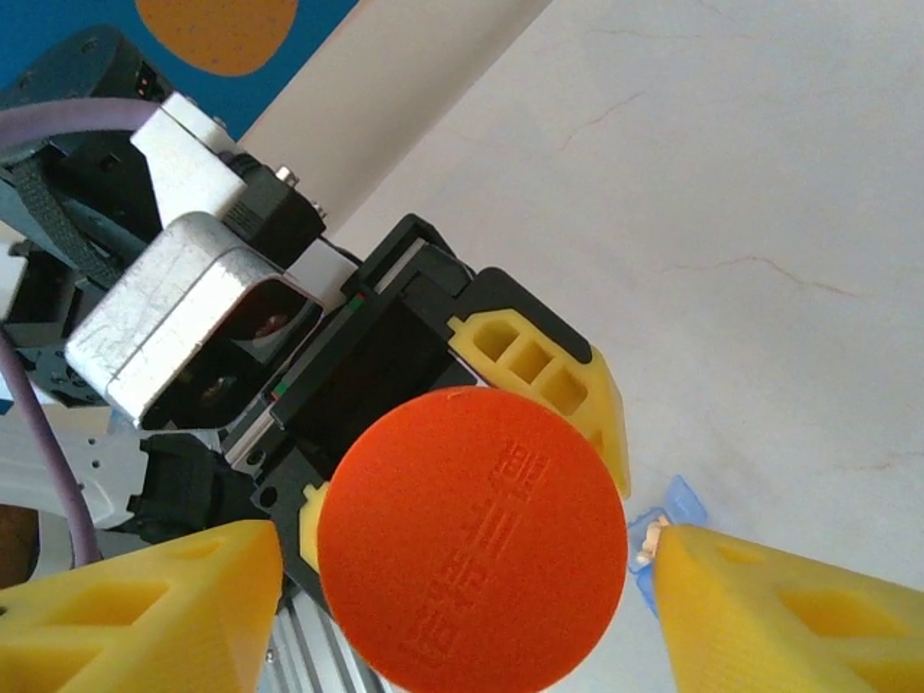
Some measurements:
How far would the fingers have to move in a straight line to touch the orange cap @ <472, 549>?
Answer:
Distance is 1.0 cm.
